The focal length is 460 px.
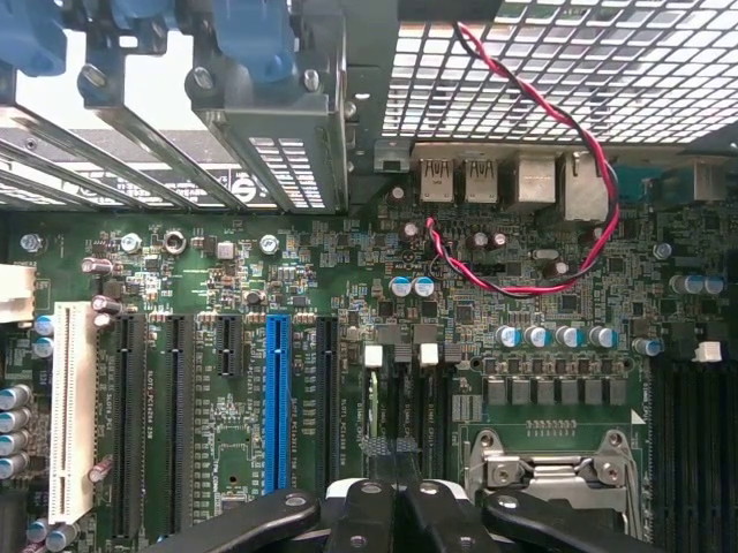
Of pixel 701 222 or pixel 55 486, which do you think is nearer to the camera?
pixel 55 486

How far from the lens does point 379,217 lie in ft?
0.64

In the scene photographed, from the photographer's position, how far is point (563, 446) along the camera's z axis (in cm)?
19.4

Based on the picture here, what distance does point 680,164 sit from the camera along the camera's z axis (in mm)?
178

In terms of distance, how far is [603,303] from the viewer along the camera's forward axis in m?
0.20

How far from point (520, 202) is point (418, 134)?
1.89 inches

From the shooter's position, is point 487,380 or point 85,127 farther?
point 487,380

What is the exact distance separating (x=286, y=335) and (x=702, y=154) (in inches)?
6.93

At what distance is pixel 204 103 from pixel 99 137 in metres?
0.04

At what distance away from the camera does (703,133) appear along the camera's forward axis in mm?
153

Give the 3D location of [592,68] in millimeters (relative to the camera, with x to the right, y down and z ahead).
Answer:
(54, -51, 108)

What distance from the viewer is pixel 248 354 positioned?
0.629 ft

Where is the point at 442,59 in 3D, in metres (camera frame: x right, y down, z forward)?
(0.017, -0.052, 0.105)

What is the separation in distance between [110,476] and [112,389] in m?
0.04

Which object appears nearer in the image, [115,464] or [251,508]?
[251,508]

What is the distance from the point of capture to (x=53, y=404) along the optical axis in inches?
6.85

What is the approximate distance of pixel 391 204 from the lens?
0.639 feet
